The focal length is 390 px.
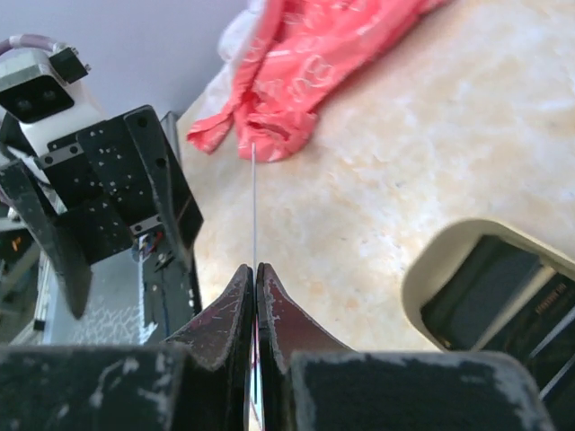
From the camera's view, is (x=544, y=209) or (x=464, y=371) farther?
(x=544, y=209)

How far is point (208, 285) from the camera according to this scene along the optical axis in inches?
21.50

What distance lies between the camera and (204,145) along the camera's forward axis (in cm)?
67.8

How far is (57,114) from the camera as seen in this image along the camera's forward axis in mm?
277

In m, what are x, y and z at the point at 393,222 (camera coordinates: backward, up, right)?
(-0.392, -0.007, 0.105)

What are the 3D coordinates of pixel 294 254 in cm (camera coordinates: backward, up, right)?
(-46.2, -4.6, 0.7)

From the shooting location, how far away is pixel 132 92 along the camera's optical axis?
32.55 inches

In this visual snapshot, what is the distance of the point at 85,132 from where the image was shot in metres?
0.276

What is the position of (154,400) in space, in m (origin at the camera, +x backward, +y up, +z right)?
(-0.030, -0.015, -0.011)

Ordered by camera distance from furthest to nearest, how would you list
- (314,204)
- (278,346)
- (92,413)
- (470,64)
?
(314,204)
(470,64)
(278,346)
(92,413)

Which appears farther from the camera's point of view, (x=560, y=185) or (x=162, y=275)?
(x=162, y=275)

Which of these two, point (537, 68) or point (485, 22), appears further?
point (485, 22)

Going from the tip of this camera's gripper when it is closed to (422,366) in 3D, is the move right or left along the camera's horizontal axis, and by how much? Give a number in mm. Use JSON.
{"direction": "right", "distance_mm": 23}

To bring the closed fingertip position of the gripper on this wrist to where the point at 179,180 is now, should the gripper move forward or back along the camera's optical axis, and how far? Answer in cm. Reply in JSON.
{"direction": "forward", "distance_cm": 15.2}

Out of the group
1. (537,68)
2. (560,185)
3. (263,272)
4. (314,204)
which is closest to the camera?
(263,272)

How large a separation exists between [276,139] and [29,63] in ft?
1.024

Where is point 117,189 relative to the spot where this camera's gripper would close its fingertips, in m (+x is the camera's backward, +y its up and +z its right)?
(-0.153, 0.042, -0.124)

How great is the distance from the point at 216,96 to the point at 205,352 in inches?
25.71

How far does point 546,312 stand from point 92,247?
0.334m

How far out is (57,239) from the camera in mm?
262

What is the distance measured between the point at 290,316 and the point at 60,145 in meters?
0.269

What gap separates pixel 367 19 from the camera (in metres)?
0.450

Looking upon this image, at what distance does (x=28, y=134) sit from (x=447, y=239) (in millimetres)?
331

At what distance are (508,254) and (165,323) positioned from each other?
463mm

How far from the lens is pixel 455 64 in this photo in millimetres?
418

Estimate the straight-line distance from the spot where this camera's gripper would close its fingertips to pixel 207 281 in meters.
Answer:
0.424

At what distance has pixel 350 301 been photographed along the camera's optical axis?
0.389 metres
